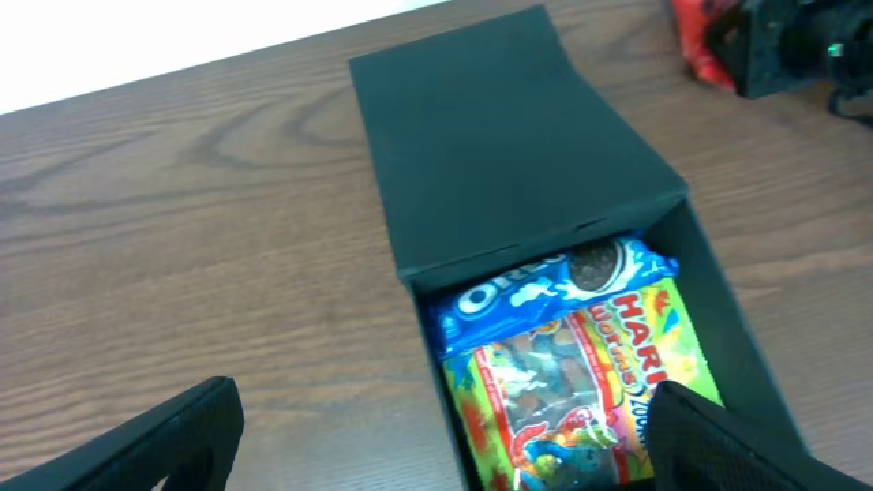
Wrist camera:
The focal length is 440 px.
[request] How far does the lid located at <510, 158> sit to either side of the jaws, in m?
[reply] 0.056 m right
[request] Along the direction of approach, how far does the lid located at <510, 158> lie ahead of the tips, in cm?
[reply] about 27.1 cm
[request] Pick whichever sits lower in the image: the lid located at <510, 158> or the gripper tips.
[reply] the gripper tips
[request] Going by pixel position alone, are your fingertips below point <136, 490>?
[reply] no
